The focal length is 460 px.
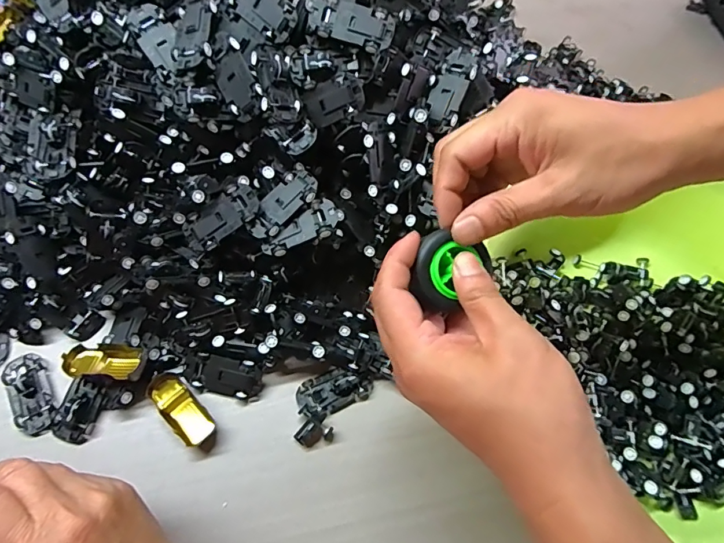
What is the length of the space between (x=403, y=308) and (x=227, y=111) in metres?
0.225

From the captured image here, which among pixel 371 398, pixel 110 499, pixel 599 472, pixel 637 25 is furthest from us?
pixel 637 25

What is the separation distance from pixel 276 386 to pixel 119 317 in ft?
0.495

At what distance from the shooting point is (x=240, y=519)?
0.340 m

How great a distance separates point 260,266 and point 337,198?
0.286 ft

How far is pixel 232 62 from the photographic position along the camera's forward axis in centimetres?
33.6

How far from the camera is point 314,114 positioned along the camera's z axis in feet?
1.175

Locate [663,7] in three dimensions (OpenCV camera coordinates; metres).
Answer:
(0.437, -0.384, 0.685)

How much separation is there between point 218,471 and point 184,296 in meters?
0.141

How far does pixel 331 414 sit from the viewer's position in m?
0.379

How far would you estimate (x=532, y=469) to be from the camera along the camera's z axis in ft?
0.667

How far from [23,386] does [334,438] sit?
0.840 ft

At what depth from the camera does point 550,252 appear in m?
0.442

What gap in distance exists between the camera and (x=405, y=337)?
9.12 inches

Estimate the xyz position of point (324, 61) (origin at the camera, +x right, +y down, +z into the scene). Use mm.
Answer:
(-29, -160, 348)

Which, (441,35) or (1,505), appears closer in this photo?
(1,505)

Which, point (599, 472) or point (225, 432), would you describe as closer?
point (599, 472)

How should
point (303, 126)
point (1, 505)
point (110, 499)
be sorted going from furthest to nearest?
point (303, 126)
point (110, 499)
point (1, 505)

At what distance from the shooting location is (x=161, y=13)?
1.147 feet

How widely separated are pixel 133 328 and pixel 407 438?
0.817 feet

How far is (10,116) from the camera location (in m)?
0.394

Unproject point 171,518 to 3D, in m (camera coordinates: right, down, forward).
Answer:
(-0.143, 0.186, 0.337)

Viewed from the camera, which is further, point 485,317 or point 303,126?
point 303,126
